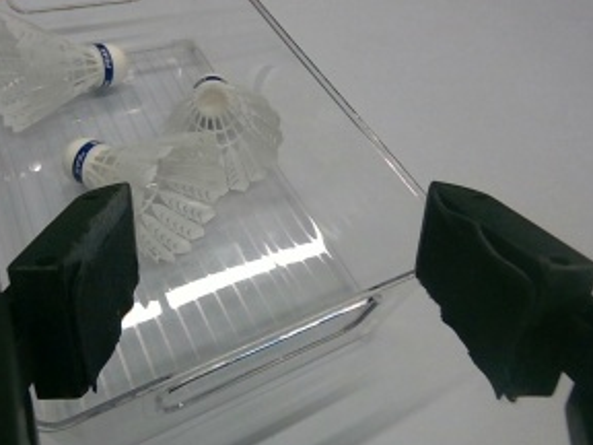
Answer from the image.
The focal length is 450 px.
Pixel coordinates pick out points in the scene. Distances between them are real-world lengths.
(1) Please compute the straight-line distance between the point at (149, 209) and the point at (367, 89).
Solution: Approx. 8.0 inches.
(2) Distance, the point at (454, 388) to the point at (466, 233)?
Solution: Approx. 6.4 inches.
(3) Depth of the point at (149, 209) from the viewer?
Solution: Approx. 9.2 inches.
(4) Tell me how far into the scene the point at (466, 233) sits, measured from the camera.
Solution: Approx. 3.5 inches.
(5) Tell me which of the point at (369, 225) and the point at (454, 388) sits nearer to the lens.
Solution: The point at (454, 388).
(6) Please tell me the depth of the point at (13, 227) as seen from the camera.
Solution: Approx. 8.5 inches.
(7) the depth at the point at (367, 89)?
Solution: Approx. 13.9 inches.
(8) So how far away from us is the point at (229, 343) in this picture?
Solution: Approx. 8.2 inches.
